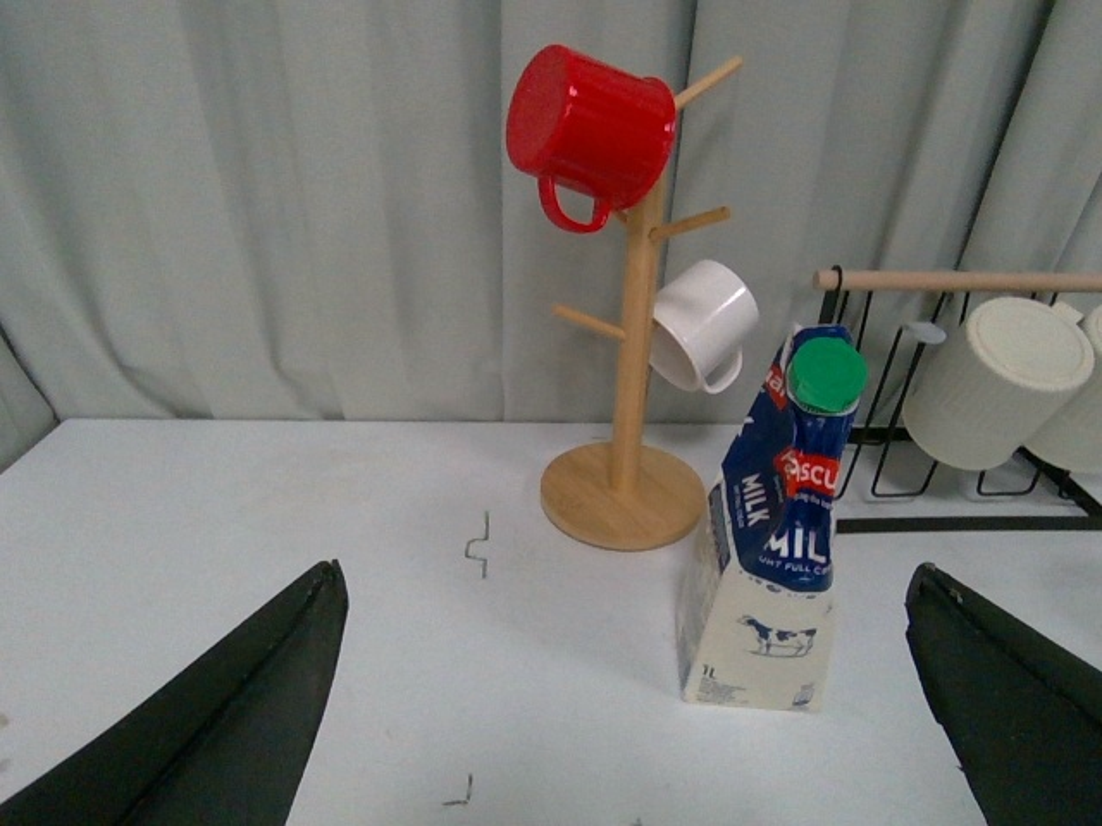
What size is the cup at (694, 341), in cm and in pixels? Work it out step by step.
True span ≈ 9.1 cm
Edges: (678, 388), (722, 265)
Apparent span = sqrt((722 - 678)^2 + (388 - 265)^2) = 131 px
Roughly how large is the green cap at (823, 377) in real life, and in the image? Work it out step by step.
True span ≈ 3.2 cm
Edges: (799, 403), (852, 349)
Apparent span = sqrt((852 - 799)^2 + (403 - 349)^2) = 76 px
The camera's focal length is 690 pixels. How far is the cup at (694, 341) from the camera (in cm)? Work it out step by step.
Depth = focal length * true span / apparent span = 690 * 9.1 / 131 = 47.9 cm
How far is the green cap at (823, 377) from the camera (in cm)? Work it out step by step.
Depth = focal length * true span / apparent span = 690 * 3.2 / 76 = 29.1 cm
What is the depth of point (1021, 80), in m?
0.477
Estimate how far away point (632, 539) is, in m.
0.479
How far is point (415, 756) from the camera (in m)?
0.350
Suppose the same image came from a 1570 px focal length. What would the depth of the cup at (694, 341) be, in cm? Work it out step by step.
Depth = focal length * true span / apparent span = 1570 * 9.1 / 131 = 109.1 cm
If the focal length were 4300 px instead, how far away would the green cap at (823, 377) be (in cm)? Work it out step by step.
Depth = focal length * true span / apparent span = 4300 * 3.2 / 76 = 181.1 cm
